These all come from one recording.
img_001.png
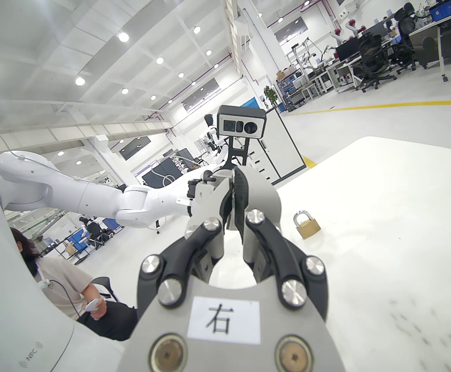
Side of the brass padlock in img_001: right.
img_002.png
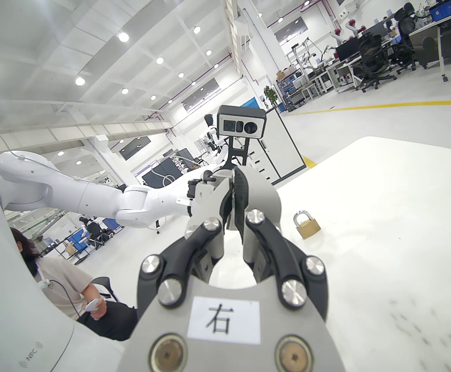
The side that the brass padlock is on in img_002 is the right.
